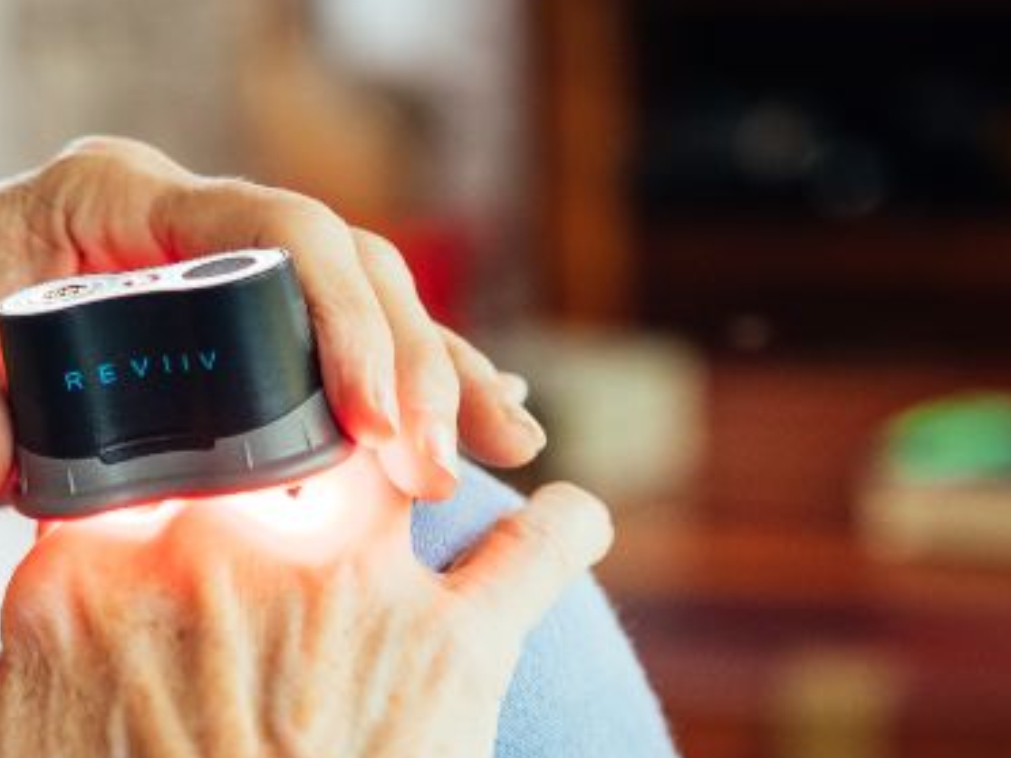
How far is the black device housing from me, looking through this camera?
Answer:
0.683 m
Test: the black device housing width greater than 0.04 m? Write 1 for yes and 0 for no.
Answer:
1
